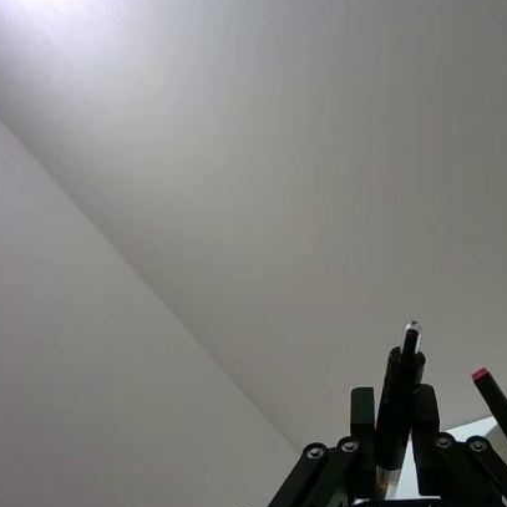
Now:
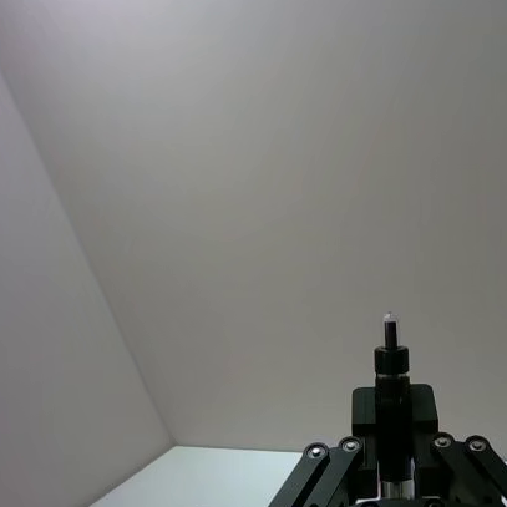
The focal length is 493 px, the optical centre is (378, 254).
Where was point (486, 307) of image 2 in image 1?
out of view
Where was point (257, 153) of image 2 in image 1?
[287, 186]
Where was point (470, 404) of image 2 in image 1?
out of view
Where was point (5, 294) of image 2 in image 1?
[130, 383]
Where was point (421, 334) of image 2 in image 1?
[486, 292]
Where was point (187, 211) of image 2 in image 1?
[249, 260]
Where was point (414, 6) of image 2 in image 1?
[367, 4]
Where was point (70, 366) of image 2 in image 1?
[201, 429]
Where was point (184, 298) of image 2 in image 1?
[274, 338]
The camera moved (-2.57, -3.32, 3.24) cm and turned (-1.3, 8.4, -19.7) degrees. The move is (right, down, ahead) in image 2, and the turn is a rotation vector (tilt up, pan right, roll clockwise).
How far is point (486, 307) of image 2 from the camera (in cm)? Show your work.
Match in image 1: out of view, so can't triangulate
Depth ≈ 49.2 cm
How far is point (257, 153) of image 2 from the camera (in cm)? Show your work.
Match in image 1: (287, 186)
Lens distortion: small
With the camera's turn undone = (287, 186) rotated by (1.3, -8.4, 19.7) degrees = (242, 132)
Shift in y = 132 − 153 = -21 px
Pixels from centre = 132 − 254 = -122 px
Depth = (focal length × move down − pixels from centre × move ahead) ÷ shift = (493 × (-3.32) − (-122) × 3.24) ÷ (-21) = (-1636.76 − (-395.28)) ÷ (-21) = -1241.48 ÷ (-21) = 59.1 cm
